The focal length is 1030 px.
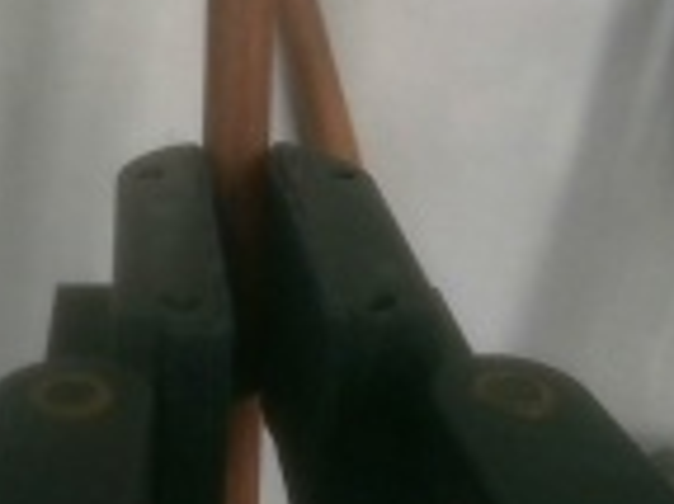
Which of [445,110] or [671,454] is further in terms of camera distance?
[671,454]

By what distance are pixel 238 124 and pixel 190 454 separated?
0.108 feet

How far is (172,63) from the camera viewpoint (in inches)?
5.71

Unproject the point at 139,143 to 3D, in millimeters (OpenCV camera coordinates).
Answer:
(-29, -16, 146)

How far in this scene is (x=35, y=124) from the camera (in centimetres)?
14.0

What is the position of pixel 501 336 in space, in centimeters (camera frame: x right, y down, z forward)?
(2.5, 1.3, 17.3)

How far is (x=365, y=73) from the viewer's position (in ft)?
0.512

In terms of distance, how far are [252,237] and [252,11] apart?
21 mm

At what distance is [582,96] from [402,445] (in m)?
0.105

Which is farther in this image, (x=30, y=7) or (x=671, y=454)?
(x=671, y=454)

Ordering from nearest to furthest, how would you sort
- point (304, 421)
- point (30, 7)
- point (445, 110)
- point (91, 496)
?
point (91, 496)
point (304, 421)
point (30, 7)
point (445, 110)

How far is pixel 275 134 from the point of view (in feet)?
0.507

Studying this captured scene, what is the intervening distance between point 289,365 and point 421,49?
85mm

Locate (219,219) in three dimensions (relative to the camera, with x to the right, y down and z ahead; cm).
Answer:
(-1.1, -0.3, 9.6)

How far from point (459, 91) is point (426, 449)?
0.317 ft

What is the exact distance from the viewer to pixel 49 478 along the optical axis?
0.195 feet

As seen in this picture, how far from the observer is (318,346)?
0.258ft

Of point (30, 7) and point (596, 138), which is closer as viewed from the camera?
point (30, 7)

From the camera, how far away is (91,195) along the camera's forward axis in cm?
14.5

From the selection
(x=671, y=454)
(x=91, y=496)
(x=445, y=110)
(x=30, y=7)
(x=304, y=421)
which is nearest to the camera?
(x=91, y=496)

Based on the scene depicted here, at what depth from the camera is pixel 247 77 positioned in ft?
0.306

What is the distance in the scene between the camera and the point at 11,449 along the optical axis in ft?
0.203
